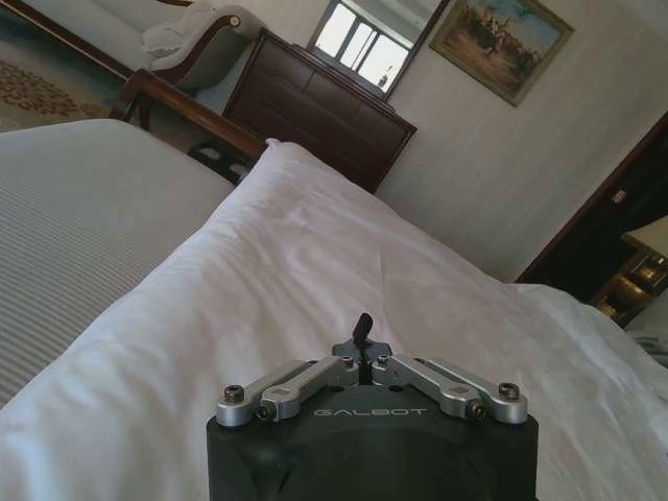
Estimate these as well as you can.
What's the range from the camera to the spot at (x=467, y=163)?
I'd say 324.7 cm.

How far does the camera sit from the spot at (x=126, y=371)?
Around 33.5 cm.

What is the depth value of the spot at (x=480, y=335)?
Looks like 84.7 cm.

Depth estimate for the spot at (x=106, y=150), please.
The spot at (x=106, y=150) sits about 101.1 cm away.

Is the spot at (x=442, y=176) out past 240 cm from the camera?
yes

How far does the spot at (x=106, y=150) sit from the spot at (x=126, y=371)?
Just about 86.0 cm.

